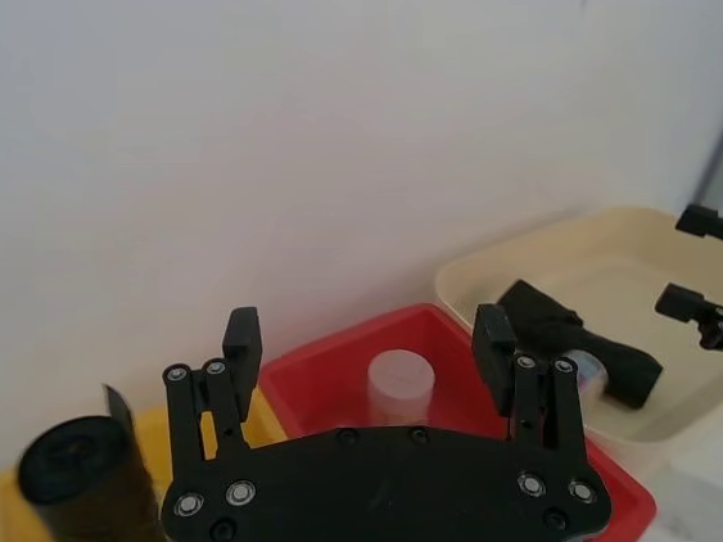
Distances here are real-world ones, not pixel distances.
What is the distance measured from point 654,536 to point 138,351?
0.438 meters

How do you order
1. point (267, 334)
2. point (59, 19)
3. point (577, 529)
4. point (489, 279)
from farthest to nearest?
point (489, 279) → point (267, 334) → point (59, 19) → point (577, 529)

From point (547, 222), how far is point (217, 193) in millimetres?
415

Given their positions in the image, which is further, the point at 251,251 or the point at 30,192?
the point at 251,251

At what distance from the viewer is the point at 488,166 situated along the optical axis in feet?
1.683

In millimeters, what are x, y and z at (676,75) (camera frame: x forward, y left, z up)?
(596, -374, 233)

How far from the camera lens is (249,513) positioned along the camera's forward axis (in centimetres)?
11.3

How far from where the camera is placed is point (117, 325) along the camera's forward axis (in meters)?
0.380

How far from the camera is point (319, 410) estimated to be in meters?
0.475

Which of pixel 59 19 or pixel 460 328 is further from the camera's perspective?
pixel 460 328

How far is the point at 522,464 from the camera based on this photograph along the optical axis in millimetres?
124

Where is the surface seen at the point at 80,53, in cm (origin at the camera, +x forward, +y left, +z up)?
(28.8, 16.1, 12.5)

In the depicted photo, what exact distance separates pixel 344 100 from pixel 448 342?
0.244 metres

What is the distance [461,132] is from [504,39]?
3.36 inches

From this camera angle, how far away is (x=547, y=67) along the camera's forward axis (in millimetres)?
482

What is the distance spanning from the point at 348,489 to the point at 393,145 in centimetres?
35.8

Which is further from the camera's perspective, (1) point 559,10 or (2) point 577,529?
(1) point 559,10

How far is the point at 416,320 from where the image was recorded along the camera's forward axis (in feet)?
1.657

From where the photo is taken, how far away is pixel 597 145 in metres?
0.590

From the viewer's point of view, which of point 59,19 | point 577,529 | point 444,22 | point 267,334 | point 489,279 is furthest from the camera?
point 489,279

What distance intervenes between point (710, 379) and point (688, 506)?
6.56 inches

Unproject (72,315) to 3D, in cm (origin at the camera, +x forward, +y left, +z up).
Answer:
(36.0, 20.7, -3.2)

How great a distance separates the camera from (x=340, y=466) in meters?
0.122
